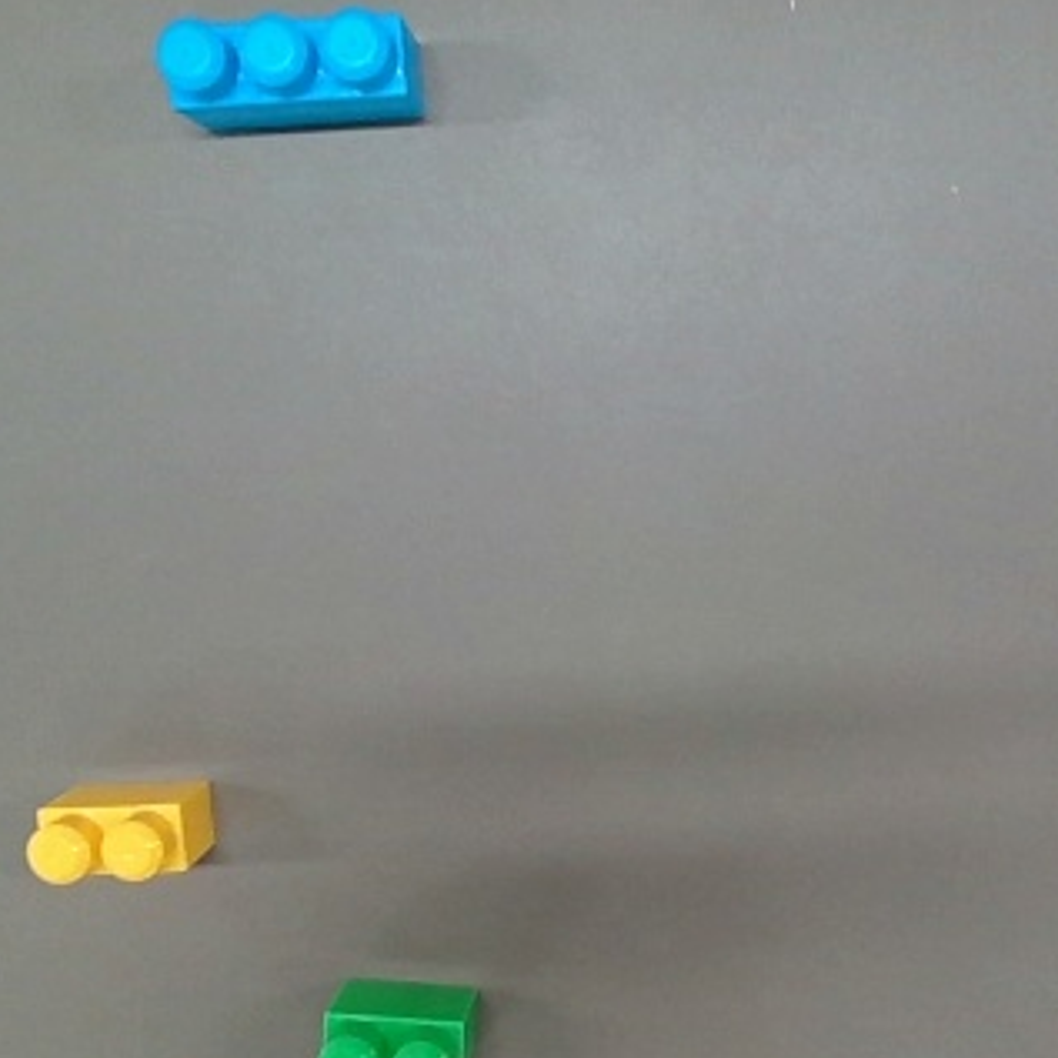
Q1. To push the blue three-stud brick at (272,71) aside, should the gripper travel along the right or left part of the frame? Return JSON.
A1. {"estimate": "left"}

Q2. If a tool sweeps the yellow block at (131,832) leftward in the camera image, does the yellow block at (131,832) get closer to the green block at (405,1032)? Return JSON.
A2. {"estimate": "no"}

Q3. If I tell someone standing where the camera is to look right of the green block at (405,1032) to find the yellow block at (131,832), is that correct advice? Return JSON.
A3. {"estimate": "no"}

